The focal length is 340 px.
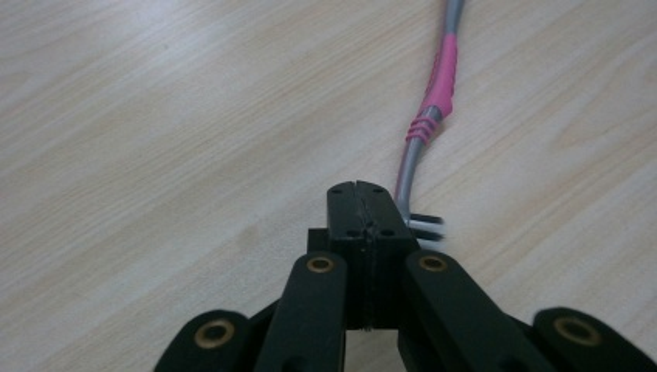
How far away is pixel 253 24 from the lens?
0.528 ft

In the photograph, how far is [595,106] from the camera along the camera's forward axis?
128 mm

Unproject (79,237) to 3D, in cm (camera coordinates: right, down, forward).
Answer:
(-9.5, 2.0, 12.8)

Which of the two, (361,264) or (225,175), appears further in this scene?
(225,175)

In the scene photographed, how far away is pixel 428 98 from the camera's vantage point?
0.13 meters

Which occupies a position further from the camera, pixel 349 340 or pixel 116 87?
pixel 116 87

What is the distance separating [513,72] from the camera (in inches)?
5.40

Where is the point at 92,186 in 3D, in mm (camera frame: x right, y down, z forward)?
(-96, 0, 136)

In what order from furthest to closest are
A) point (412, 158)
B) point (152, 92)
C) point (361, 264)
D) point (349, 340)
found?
point (152, 92) → point (412, 158) → point (349, 340) → point (361, 264)

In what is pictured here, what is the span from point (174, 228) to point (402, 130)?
94mm

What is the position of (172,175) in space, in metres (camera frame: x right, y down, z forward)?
(-0.062, -0.004, 0.134)

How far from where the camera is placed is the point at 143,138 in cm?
14.2

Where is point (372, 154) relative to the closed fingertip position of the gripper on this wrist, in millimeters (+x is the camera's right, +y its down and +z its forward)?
(7, -20, 16)

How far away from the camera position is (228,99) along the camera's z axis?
0.477 ft

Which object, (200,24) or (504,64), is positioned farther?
(200,24)

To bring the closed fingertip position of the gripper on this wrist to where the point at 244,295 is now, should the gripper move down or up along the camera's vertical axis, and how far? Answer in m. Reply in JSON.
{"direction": "down", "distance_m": 0.030}

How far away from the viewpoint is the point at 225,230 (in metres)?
0.12

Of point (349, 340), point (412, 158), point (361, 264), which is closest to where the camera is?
point (361, 264)

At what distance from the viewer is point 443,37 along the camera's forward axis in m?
0.14

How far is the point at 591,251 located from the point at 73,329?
0.18 meters

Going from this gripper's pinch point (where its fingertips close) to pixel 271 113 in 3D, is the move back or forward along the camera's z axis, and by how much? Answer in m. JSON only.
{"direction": "forward", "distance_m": 0.027}

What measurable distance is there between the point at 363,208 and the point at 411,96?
69 millimetres

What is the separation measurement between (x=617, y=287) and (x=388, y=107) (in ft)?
0.32

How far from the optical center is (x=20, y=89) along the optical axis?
0.16 metres

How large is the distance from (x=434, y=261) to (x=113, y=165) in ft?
0.43

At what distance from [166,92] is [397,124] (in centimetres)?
10.3

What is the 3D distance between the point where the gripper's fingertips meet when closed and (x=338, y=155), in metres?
0.03
